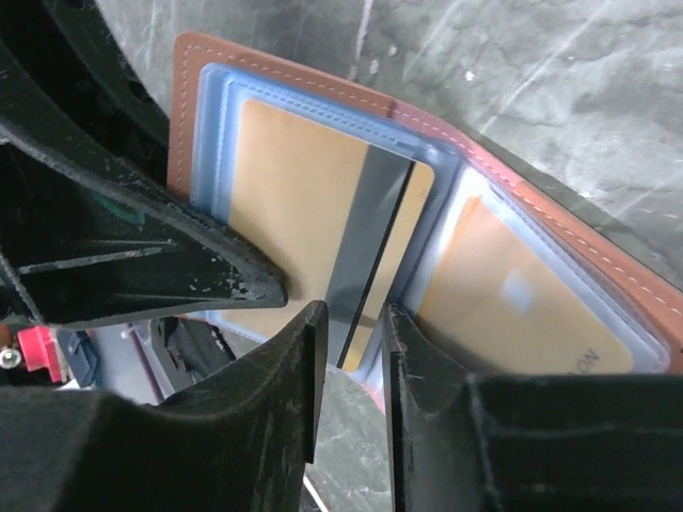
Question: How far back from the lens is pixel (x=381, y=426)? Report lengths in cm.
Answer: 17.7 cm.

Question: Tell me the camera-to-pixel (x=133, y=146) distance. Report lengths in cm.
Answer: 15.6 cm.

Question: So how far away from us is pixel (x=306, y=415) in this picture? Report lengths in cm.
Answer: 11.9 cm.

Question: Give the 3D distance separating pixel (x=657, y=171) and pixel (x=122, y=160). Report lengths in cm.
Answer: 13.6 cm.

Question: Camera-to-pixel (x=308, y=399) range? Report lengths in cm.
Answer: 12.2 cm.

